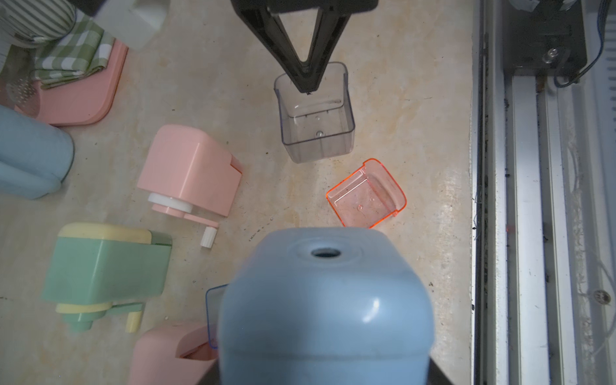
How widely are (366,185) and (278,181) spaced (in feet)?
0.318

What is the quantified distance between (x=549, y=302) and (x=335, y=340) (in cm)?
24.8

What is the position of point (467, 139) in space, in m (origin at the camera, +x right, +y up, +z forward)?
(0.167, 0.052, 0.228)

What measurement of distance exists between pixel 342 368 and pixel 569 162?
296mm

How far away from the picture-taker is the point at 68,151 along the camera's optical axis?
315 mm

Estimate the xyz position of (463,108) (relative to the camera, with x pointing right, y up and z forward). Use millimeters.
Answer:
(170, 85, 238)

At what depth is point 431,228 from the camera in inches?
8.19

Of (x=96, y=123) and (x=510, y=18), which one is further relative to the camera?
(x=96, y=123)

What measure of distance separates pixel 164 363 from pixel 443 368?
22.4cm

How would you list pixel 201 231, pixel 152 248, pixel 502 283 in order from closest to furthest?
pixel 502 283 → pixel 152 248 → pixel 201 231

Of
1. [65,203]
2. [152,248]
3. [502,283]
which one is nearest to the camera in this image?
[502,283]

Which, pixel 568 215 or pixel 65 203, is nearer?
pixel 568 215

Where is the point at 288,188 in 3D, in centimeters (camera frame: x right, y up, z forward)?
(-2.1, 0.3, 24.6)

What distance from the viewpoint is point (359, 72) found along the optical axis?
0.274m

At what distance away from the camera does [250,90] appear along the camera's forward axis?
0.296 m

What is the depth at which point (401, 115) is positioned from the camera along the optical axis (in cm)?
24.8

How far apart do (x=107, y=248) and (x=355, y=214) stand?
220 millimetres

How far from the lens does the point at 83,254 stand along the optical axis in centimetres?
18.3

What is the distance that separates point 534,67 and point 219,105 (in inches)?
14.07

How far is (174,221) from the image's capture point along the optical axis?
26.3 cm

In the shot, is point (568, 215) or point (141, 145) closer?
point (568, 215)

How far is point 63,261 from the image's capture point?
0.602 ft

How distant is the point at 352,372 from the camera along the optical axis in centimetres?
4.3
